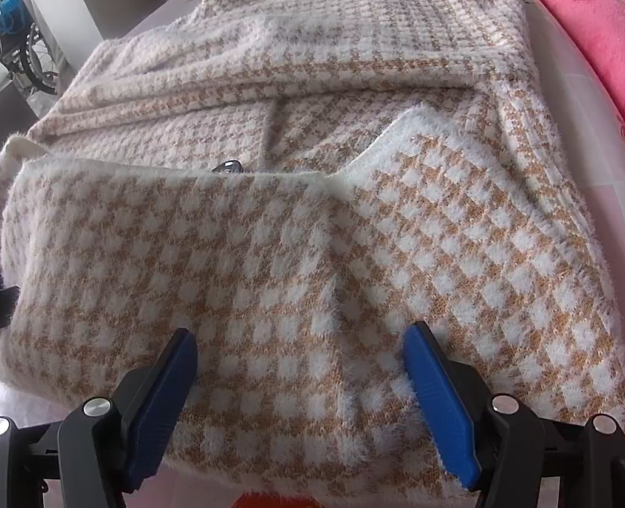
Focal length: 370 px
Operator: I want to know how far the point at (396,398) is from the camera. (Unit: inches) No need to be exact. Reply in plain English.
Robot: It's about 4 inches away.
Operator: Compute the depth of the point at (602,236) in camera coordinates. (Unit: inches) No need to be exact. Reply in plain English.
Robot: It's about 5 inches away.
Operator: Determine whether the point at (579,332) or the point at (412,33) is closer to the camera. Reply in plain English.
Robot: The nearer one is the point at (579,332).
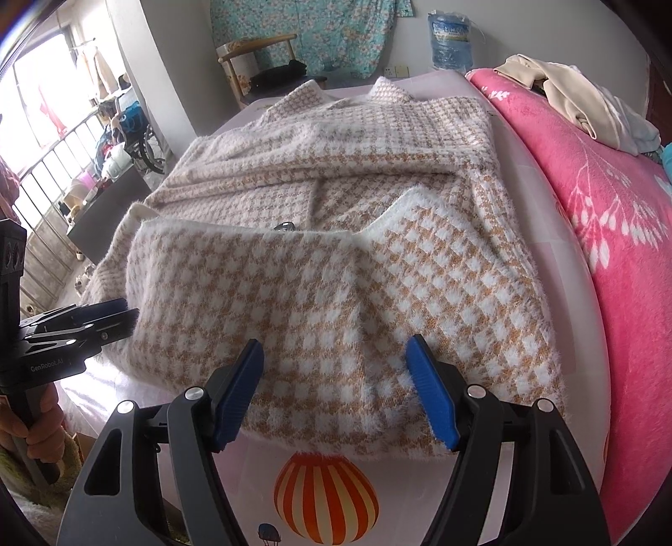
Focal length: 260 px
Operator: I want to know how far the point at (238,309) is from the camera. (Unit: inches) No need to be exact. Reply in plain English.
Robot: It's about 5 inches away.
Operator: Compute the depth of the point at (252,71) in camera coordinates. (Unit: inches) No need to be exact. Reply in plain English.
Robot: It's about 49 inches away.
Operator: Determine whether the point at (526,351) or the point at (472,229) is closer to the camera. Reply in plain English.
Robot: The nearer one is the point at (526,351).
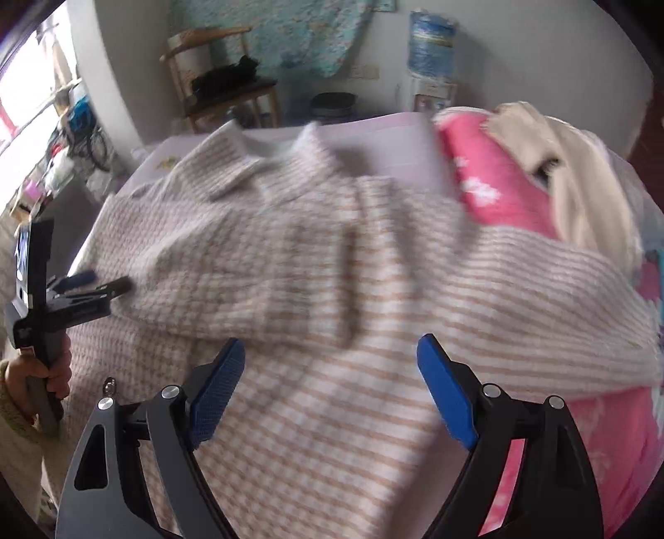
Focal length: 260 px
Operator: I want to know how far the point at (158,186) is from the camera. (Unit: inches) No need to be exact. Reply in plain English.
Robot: It's about 12 inches away.
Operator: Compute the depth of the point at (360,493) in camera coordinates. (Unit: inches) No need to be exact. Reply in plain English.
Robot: It's about 4 inches away.
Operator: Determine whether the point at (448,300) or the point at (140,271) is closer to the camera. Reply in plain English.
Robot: The nearer one is the point at (448,300).
